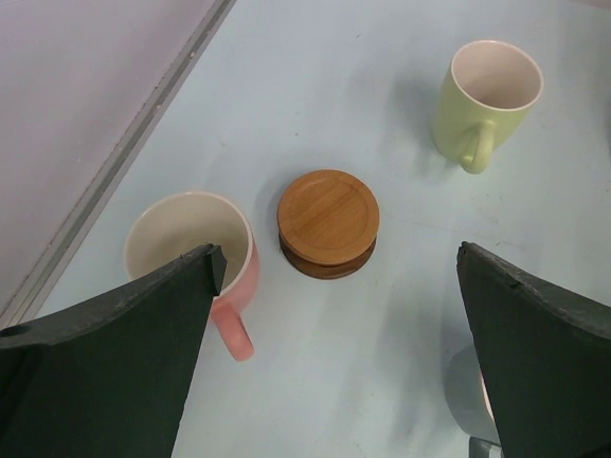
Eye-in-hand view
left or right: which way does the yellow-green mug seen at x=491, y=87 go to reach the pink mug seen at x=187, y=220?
left
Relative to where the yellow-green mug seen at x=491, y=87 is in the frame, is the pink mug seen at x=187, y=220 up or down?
down
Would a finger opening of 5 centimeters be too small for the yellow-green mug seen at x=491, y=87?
yes
